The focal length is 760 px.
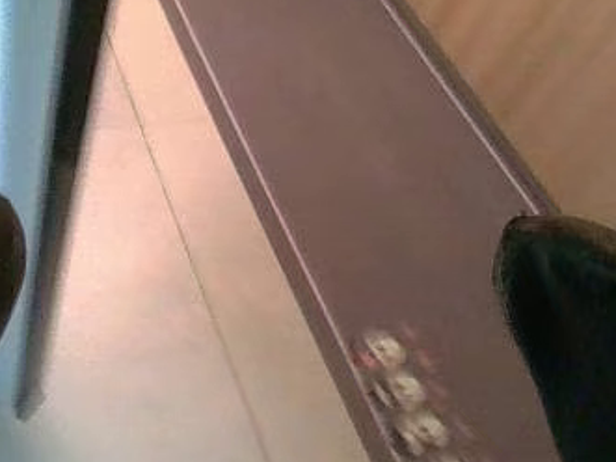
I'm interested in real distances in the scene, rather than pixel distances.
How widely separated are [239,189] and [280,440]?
354 mm

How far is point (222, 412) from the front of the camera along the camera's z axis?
88.0 cm

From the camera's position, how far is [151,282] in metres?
0.932

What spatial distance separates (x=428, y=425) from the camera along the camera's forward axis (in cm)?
95.7

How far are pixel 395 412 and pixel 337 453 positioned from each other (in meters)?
0.096

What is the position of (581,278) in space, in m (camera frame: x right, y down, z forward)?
(0.029, 0.005, 0.086)

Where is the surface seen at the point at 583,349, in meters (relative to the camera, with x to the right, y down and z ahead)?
(0.030, 0.013, 0.088)

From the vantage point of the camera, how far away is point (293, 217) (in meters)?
1.070

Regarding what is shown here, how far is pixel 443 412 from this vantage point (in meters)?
0.975

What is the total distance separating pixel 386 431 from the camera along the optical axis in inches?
36.80

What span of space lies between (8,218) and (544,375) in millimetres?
71

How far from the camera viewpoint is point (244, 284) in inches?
38.56

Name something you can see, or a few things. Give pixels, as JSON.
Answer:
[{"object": "brown mat", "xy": [369, 151]}]

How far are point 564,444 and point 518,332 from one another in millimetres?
15

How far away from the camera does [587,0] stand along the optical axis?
3.904ft
